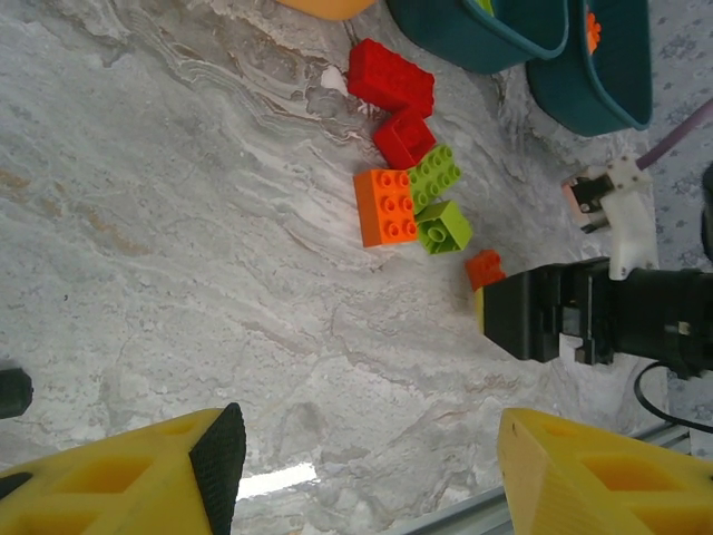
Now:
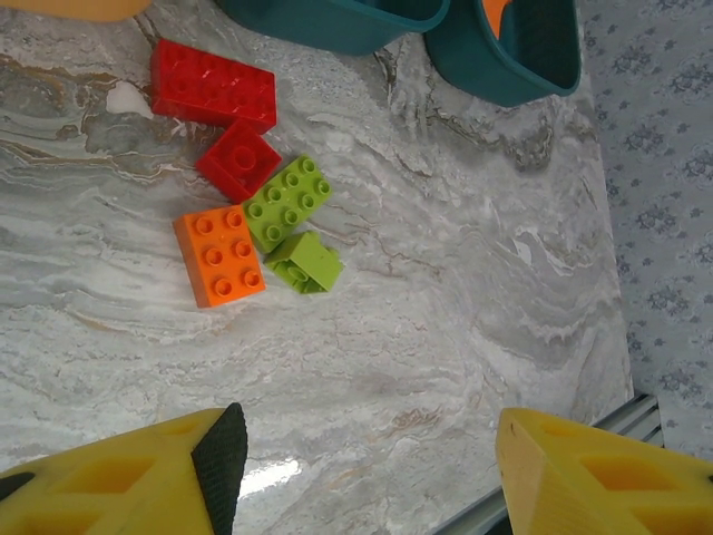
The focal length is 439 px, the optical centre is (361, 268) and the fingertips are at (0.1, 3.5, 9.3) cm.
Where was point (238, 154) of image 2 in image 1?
[409, 132]
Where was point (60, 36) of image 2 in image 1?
[299, 26]
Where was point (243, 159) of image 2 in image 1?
[411, 136]
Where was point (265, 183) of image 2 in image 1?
[422, 158]
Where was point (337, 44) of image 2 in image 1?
[469, 61]
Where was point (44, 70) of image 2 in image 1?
[288, 49]
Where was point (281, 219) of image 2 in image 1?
[426, 189]
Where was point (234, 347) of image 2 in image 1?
[383, 284]
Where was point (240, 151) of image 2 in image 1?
[410, 129]
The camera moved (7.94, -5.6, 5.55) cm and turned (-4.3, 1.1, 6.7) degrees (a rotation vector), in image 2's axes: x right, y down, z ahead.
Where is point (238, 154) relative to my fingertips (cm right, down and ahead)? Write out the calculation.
Match in image 1: (409, 132)
Lens distortion: small
Without the rotation = (409, 132) rotated by (4.3, -1.1, -6.7) degrees = (383, 91)
Shift in x = 383 − 238 = 145 px
Pixels from centre = 383 − 361 = 22 px
Depth = (focal length × move right − pixels from centre × move ahead) ÷ shift = (439 × 7.94 − 22 × 5.55) ÷ 145 = (3485.66 − 122.1) ÷ 145 = 3363.56 ÷ 145 = 23.2 cm
Right of the camera = (x − centre x) × depth ÷ focal length = (238 − 361) × 23.2 ÷ 439 = -6.5 cm
Down from the camera = (y − centre y) × depth ÷ focal length = (154 − 268) × 23.2 ÷ 439 = -6.0 cm
From the fingertips = (right, down, depth) − fingertips = (-6.5, -6.0, 23.2) − (0.1, 3.5, 9.3) = (-6.6, -9.5, 13.9) cm
If I closed now, would that point be between the fingertips? no
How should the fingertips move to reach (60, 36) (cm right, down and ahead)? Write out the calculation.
Match in image 1: (299, 26)
Lens distortion: small
Without the rotation = (299, 26) rotated by (4.3, -1.1, -6.7) degrees = (256, -10)
Shift in x = 256 − 60 = 196 px
Pixels from centre = 256 − 361 = -105 px
Depth = (focal length × move right − pixels from centre × move ahead) ÷ shift = (439 × 7.94 − (-105) × 5.55) ÷ 196 = (3485.66 − (-582.75)) ÷ 196 = 4068.41 ÷ 196 = 20.8 cm
Right of the camera ≈ -14.5 cm
Down from the camera ≈ -11.2 cm
From the fingertips = (right, down, depth) − fingertips = (-14.5, -11.2, 20.8) − (0.1, 3.5, 9.3) = (-14.6, -14.7, 11.5) cm
If I closed now, would that point be between the fingertips? no
